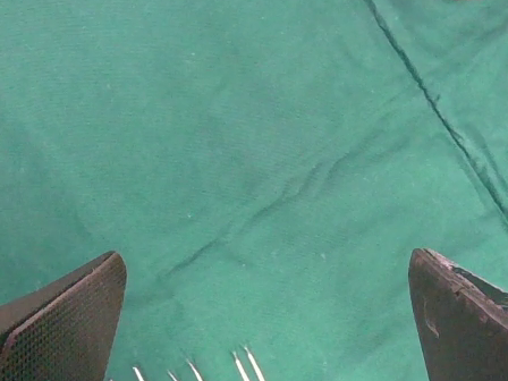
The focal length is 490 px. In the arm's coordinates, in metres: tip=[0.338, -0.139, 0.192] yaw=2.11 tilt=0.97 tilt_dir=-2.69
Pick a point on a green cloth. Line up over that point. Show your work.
Green cloth: pixel (203, 99)
Going straight down, the gripper lands at: (233, 252)
Gap right in the image ≈ -0.021 m
Gap up in the image ≈ 0.099 m
Image right, in the arm's axes = (cos(yaw), sin(yaw)) = (cos(2.11), sin(2.11)) = (-0.513, 0.858)
Image up, in the arm's axes = (-sin(yaw), cos(yaw)) = (-0.858, -0.513)
Move = gap right · image right + gap up · image up = -0.021 · (-0.513, 0.858) + 0.099 · (-0.858, -0.513) = (-0.074, -0.069) m
New position = tip + move = (0.338, -0.139) + (-0.074, -0.069) = (0.264, -0.208) m
Distance to move = √((-0.074)² + (-0.069)²) = 0.101 m
Lined up before moving (within 0.02 m)? 0.101 ≥ 0.02, so no
